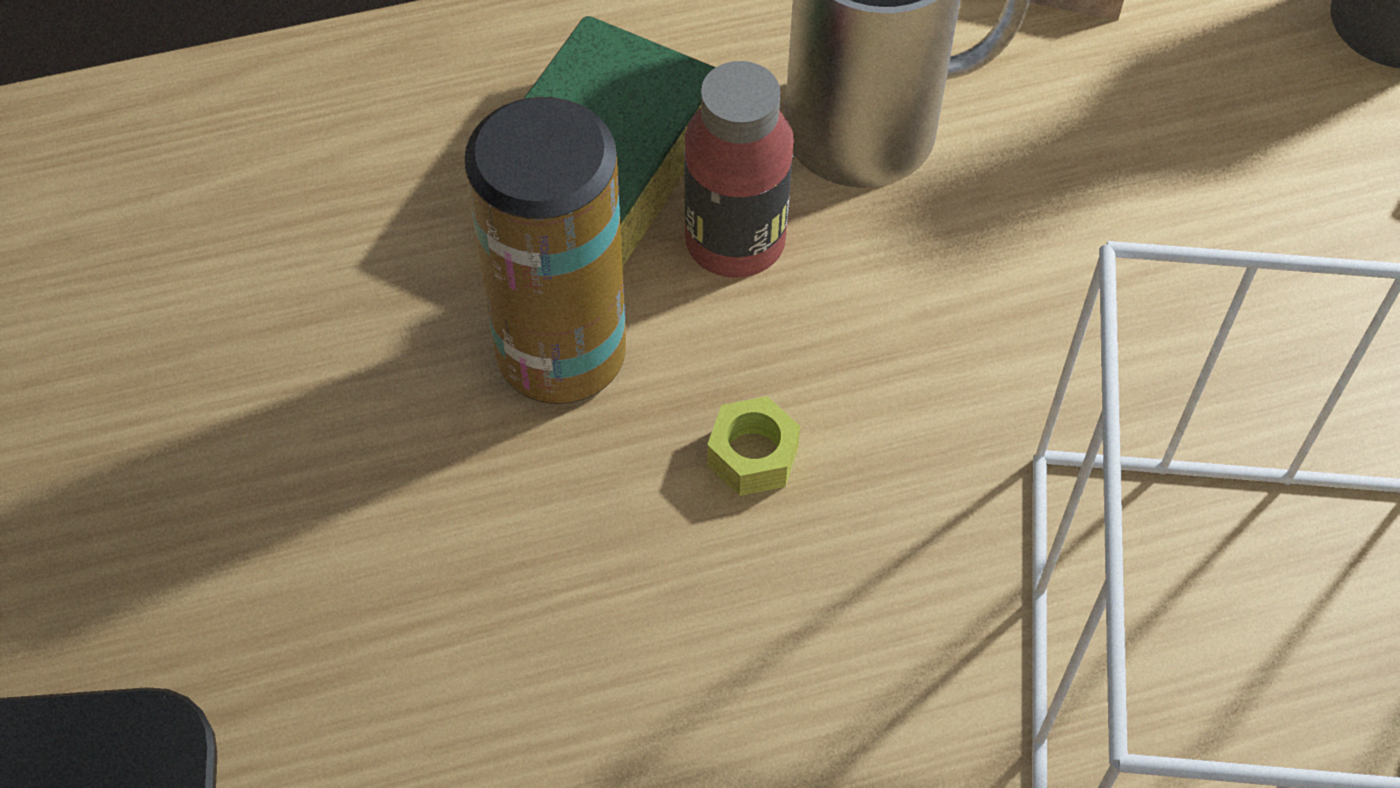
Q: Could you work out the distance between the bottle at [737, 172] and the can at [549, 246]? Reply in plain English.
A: ~10.3 cm
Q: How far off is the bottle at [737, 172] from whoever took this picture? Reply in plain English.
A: The depth is 74.6 cm.
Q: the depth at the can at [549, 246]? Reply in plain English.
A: 67.6 cm.
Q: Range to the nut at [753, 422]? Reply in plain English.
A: Roughly 76.0 cm from the viewpoint.
